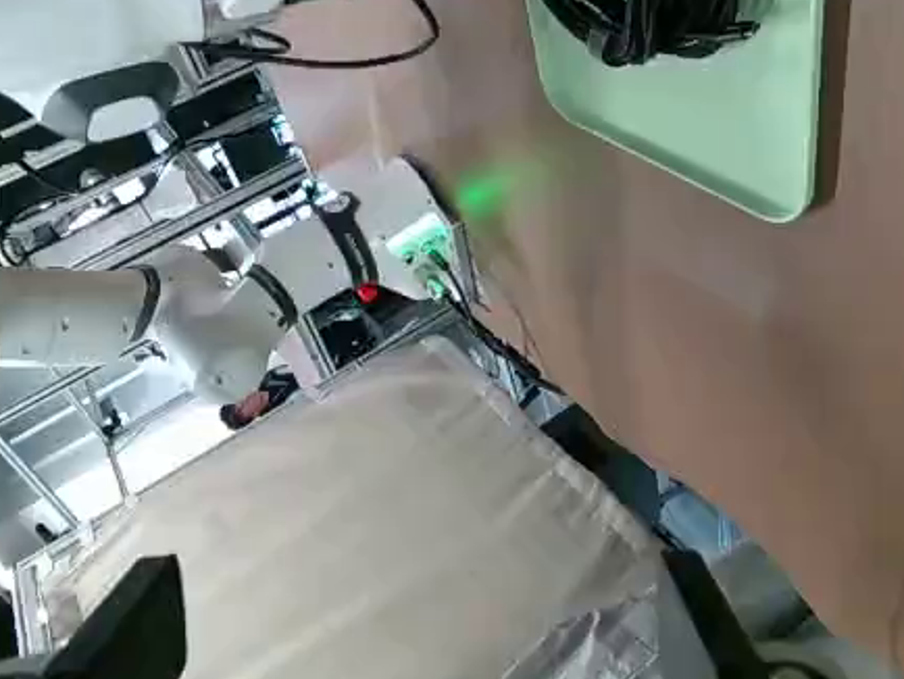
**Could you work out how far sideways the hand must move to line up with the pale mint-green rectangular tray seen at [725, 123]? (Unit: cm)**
right: 17.0

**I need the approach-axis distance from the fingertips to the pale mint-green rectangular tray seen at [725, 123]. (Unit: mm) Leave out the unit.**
374

